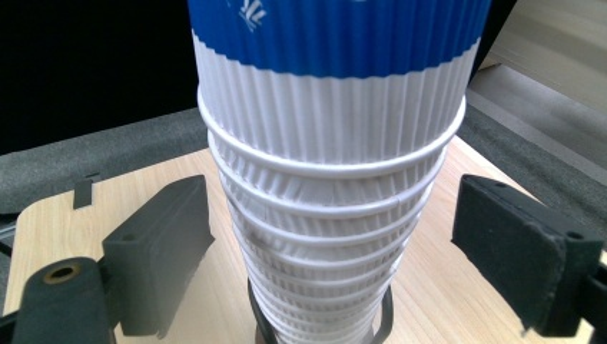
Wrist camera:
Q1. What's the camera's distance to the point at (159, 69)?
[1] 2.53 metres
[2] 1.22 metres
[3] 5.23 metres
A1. [2] 1.22 metres

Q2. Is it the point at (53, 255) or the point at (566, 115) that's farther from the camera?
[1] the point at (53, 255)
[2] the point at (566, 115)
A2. [2] the point at (566, 115)

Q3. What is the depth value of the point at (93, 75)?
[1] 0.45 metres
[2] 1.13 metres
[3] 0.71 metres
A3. [2] 1.13 metres

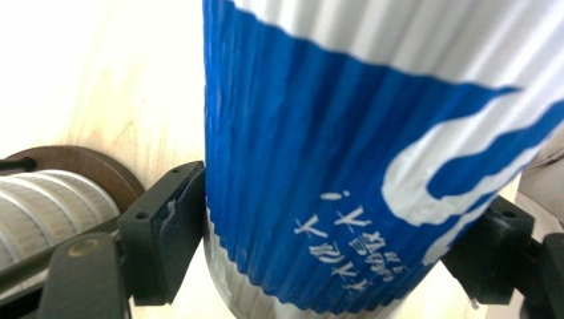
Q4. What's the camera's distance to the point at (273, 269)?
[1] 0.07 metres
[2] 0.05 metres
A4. [1] 0.07 metres

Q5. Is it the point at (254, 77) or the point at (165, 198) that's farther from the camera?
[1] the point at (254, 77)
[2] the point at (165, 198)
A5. [2] the point at (165, 198)

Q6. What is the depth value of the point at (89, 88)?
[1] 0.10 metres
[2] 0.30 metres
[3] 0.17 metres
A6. [3] 0.17 metres

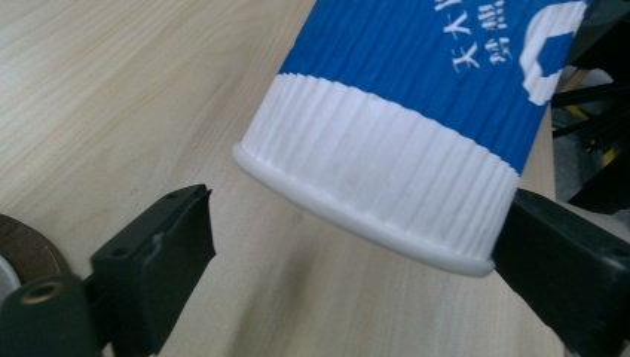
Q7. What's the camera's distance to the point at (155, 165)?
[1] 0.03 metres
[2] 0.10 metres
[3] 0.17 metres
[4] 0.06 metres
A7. [3] 0.17 metres

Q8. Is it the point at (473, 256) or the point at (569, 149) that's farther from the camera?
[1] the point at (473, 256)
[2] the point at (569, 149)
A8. [2] the point at (569, 149)

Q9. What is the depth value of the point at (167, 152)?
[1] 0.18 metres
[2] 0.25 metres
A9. [1] 0.18 metres

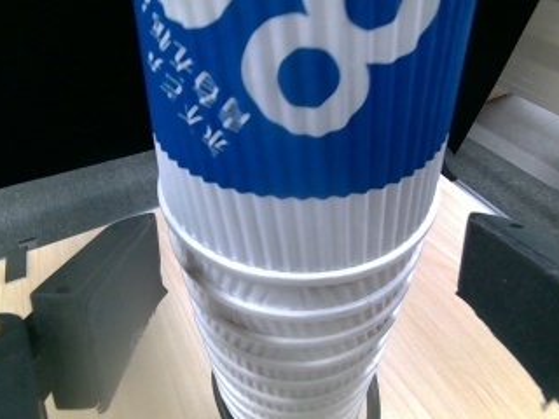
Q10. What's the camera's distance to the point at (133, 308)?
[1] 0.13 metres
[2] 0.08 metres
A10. [2] 0.08 metres

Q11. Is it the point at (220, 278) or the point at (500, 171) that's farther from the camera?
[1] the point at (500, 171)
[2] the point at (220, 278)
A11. [1] the point at (500, 171)

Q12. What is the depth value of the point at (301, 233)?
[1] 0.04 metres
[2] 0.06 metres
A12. [2] 0.06 metres

